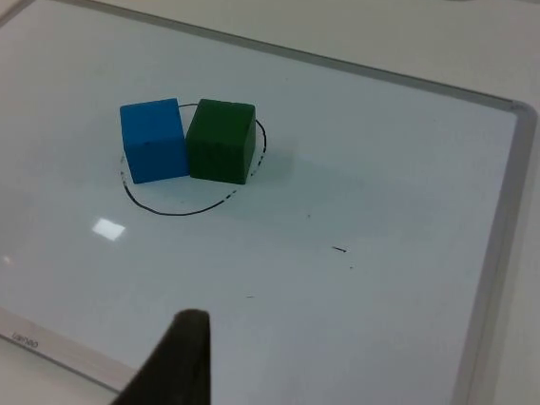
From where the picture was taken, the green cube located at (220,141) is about 0.463 metres away.
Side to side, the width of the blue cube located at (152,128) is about 0.048 metres.
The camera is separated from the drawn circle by 0.499 metres.
